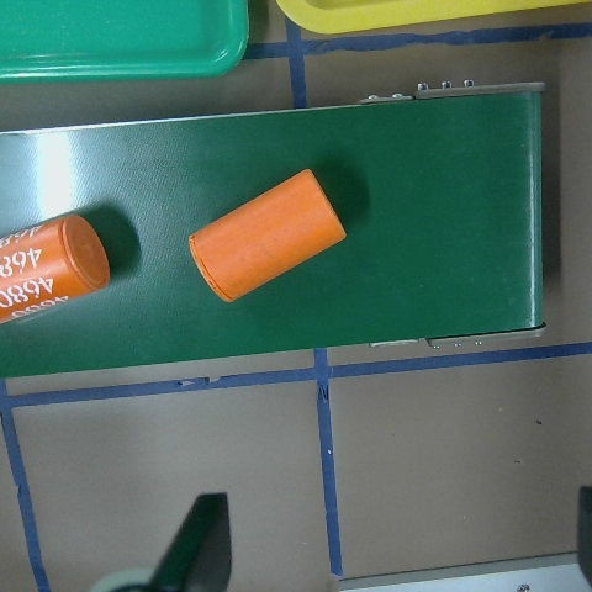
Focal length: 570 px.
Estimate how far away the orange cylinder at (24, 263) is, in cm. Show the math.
Physical span ~ 4.6 cm
Opposite edges: (15, 233), (39, 310)
Apparent span = sqrt((39 - 15)**2 + (310 - 233)**2) = 81 px
Depth = focal length * physical span / apparent span = 570 * 4.6 / 81 = 32.4 cm
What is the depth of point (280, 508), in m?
0.479
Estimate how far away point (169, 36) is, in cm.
38.8
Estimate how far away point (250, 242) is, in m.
0.325
